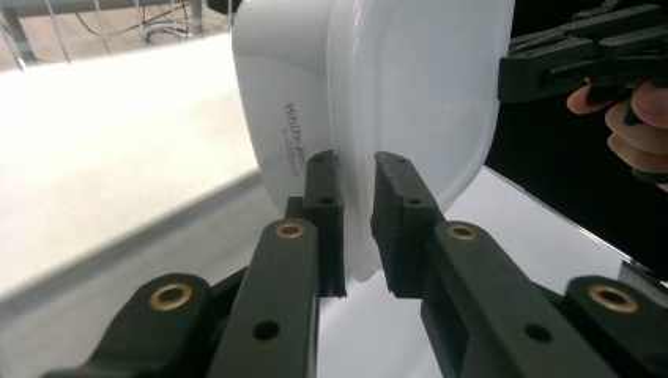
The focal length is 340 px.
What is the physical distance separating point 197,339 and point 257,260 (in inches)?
0.67

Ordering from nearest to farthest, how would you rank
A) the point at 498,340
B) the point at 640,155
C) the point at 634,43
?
the point at 498,340, the point at 634,43, the point at 640,155

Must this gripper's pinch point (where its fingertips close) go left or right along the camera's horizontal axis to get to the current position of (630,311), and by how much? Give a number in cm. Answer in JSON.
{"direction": "right", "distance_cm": 3.9}

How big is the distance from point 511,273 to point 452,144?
13.0 cm

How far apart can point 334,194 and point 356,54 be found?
1.98 inches

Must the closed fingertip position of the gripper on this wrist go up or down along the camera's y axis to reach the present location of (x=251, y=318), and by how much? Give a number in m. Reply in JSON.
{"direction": "down", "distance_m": 0.018}

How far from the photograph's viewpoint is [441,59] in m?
0.162

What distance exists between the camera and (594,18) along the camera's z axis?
192 millimetres

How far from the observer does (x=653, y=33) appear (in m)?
0.163

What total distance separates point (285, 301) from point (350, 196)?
3.05 inches

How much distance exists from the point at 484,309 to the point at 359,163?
7.8 cm

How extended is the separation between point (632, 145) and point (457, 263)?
214 millimetres

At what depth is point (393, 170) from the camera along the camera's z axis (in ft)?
0.326

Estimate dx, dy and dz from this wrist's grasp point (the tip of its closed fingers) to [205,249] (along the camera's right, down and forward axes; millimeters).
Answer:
(-144, 61, 245)

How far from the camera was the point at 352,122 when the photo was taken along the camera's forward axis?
0.385 feet

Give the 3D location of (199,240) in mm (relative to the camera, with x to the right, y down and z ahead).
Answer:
(-143, 54, 362)

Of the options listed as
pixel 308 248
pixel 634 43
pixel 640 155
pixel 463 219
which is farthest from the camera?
pixel 463 219

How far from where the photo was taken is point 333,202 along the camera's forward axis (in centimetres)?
8.5

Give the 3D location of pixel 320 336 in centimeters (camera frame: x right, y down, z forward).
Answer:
(-1.4, 14.6, 34.0)

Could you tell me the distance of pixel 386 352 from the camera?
0.343 meters

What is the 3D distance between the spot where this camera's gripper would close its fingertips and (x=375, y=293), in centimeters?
29.9

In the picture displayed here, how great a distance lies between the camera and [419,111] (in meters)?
0.162

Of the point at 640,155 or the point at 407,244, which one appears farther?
the point at 640,155

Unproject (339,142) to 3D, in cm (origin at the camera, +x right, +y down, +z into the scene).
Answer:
(0.2, -1.7, 12.2)

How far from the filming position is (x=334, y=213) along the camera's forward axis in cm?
8.2

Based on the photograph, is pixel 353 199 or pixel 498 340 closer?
pixel 498 340

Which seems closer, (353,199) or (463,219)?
(353,199)
